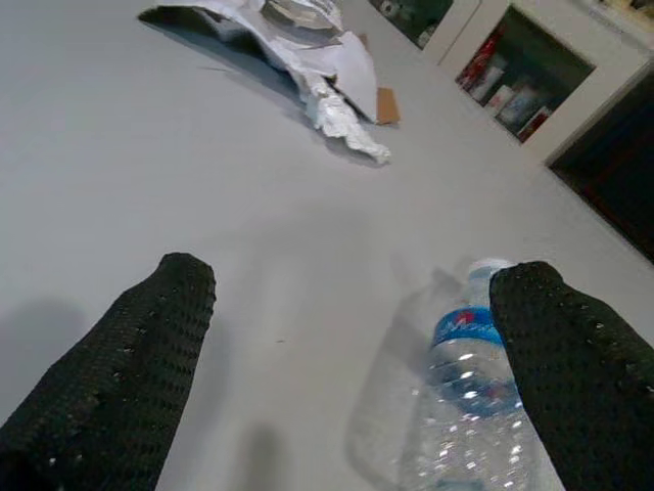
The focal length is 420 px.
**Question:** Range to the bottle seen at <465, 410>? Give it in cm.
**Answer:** 20 cm

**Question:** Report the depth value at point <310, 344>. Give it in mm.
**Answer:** 193 mm

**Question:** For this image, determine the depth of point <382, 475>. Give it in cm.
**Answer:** 17 cm

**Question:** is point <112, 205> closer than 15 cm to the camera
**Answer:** no

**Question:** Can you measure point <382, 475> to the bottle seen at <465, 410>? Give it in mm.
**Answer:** 57 mm

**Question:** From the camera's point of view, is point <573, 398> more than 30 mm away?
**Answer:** yes

